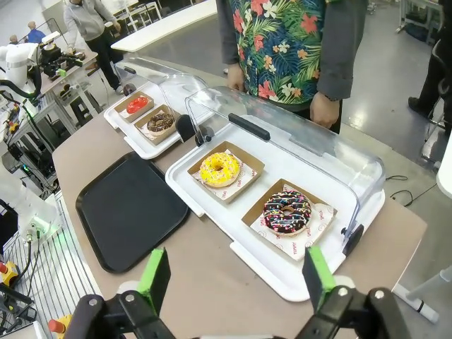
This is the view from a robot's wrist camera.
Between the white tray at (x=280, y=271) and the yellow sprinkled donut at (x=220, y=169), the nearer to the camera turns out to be the white tray.
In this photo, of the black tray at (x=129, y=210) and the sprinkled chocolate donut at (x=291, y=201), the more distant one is the black tray.
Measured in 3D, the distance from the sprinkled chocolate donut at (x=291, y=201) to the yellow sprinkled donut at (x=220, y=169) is 19 cm.
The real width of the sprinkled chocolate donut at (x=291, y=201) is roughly 9 cm.
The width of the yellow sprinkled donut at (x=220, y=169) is 9 cm.
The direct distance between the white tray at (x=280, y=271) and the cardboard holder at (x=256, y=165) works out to 23 cm.
